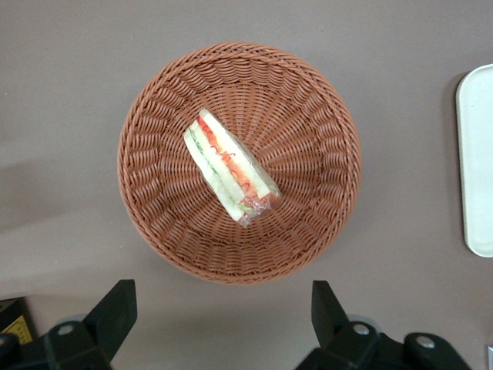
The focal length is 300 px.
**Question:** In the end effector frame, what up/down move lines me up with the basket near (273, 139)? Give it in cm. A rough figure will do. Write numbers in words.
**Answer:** eight centimetres up

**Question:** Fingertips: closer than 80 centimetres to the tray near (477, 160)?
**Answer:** yep

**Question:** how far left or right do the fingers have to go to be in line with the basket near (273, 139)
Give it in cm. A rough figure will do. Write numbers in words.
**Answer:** five centimetres right

